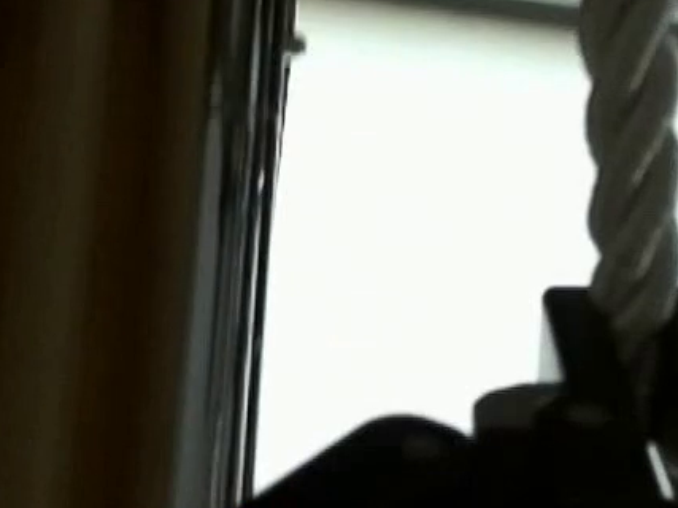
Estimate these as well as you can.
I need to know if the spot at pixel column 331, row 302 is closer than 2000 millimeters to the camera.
yep

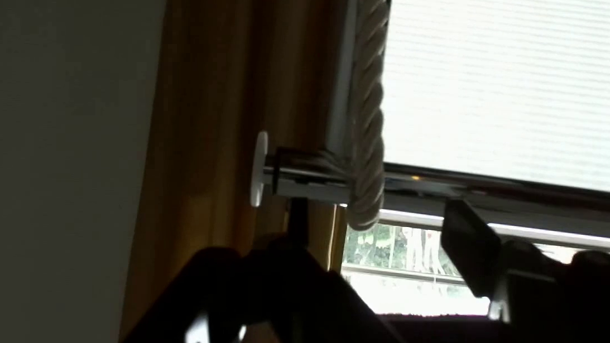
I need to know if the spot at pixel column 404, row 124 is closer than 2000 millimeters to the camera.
yep

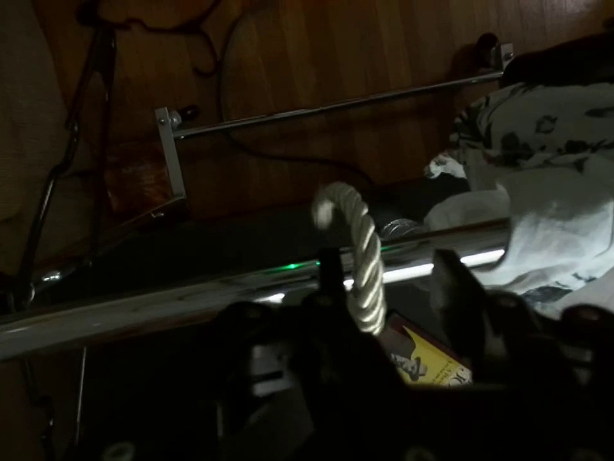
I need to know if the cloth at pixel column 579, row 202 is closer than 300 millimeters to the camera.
yep

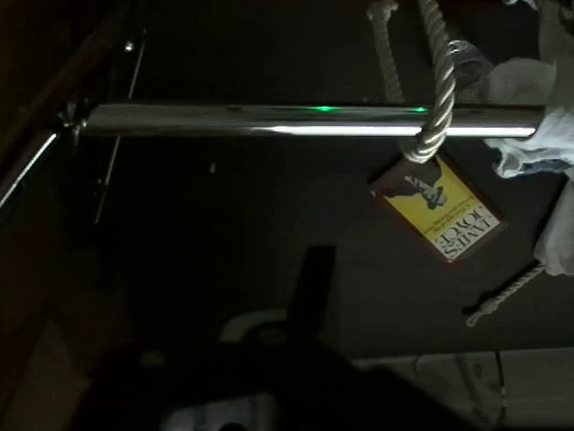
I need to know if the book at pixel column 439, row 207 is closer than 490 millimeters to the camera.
nope

